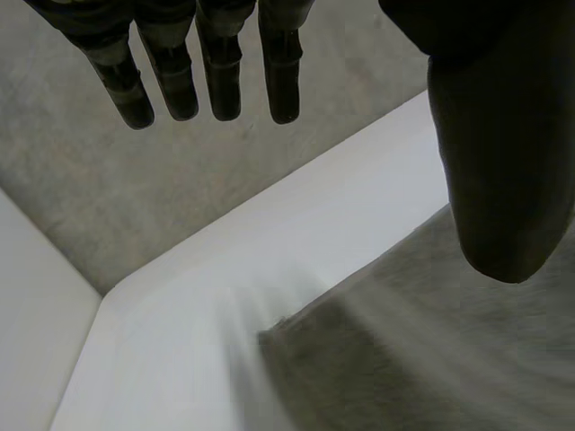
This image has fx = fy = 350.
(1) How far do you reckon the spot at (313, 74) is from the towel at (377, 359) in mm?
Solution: 518 mm
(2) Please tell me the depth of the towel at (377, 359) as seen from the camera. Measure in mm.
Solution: 228 mm
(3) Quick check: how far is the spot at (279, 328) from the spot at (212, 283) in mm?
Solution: 157 mm
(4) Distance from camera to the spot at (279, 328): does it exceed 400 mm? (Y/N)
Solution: N
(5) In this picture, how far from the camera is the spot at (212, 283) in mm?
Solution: 438 mm
